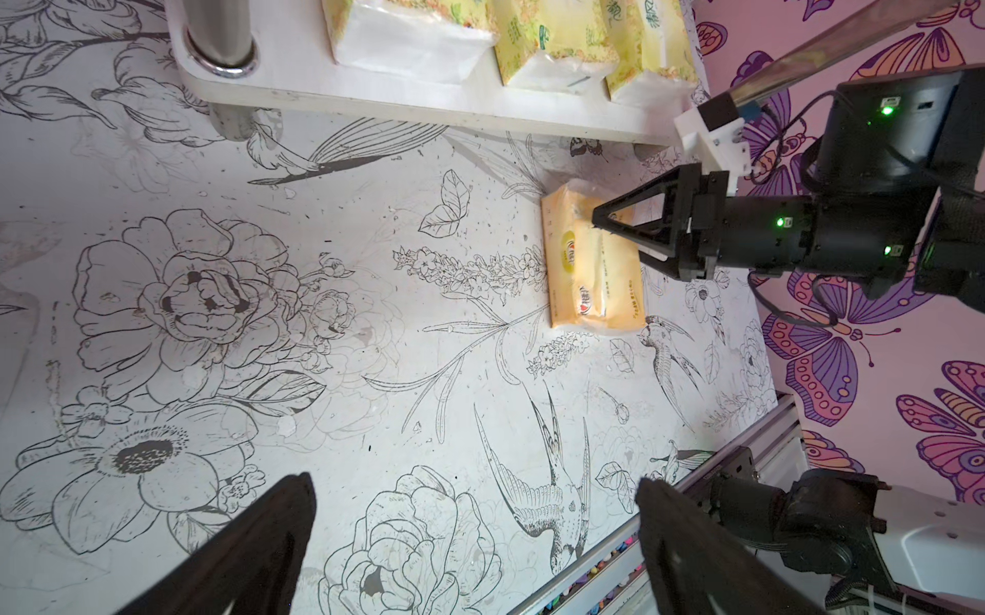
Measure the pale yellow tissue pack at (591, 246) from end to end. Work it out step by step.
Actual span: about 14.3 cm
Endpoints: (585, 182), (599, 332)
Span in pixels = sqrt((599 - 585)^2 + (332 - 182)^2) = 151 px
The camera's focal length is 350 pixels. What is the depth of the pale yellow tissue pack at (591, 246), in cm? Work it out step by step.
Depth = focal length * actual span / span in pixels = 350 * 14.3 / 151 = 33.1 cm
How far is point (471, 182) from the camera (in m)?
0.31
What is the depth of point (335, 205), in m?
0.25
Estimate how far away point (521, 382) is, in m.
0.31
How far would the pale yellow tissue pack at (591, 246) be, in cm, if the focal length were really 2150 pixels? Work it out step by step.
Depth = focal length * actual span / span in pixels = 2150 * 14.3 / 151 = 203.6 cm
